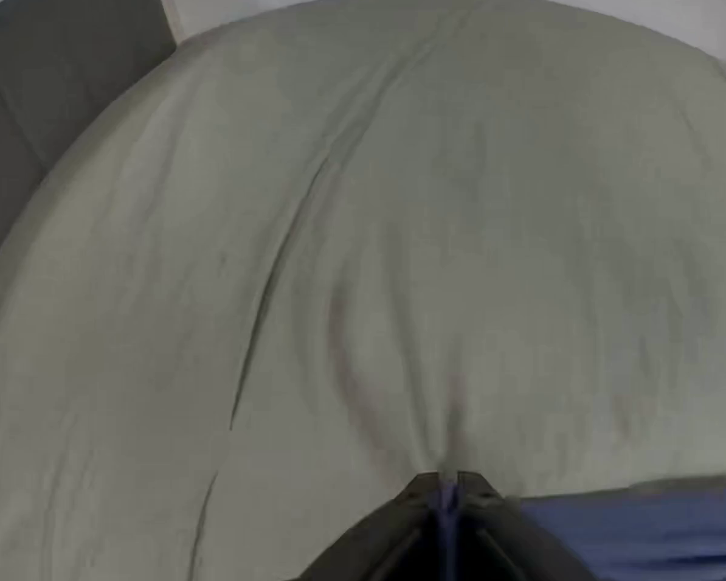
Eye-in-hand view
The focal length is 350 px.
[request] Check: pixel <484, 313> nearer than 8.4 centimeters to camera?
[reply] No
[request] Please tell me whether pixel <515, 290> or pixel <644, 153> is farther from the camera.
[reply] Pixel <644, 153>
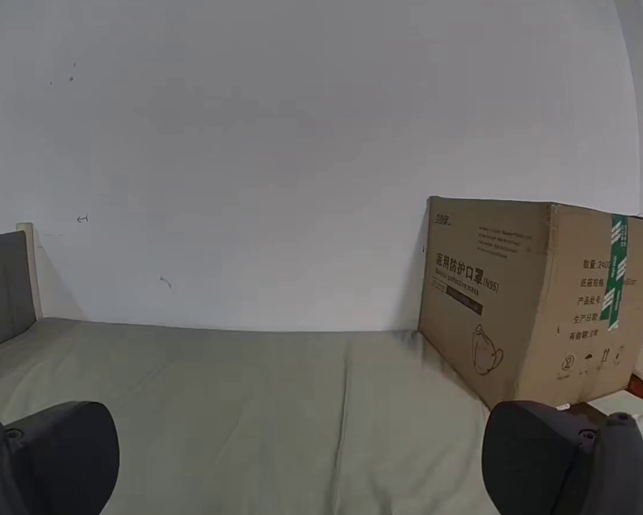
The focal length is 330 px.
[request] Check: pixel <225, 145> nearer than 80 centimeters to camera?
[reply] No
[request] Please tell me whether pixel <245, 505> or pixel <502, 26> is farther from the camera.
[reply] Pixel <502, 26>
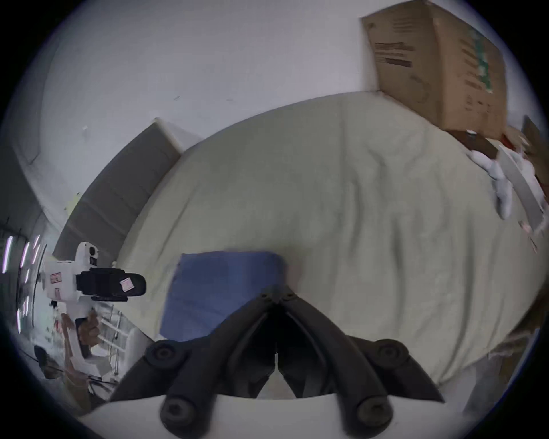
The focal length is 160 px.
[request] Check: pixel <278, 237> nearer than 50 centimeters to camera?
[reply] Yes
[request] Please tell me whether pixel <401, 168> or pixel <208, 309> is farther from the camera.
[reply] Pixel <401, 168>
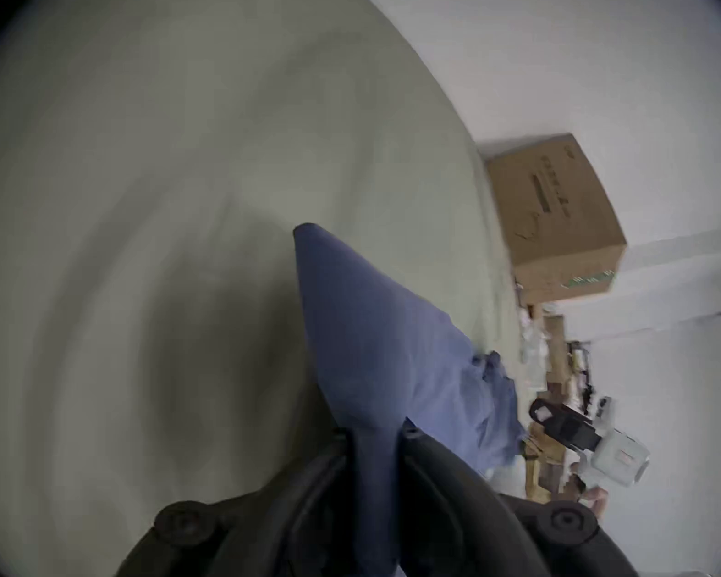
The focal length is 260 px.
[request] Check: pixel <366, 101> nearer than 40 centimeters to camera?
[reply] Yes
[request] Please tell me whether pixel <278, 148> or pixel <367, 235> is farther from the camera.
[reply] Pixel <367, 235>
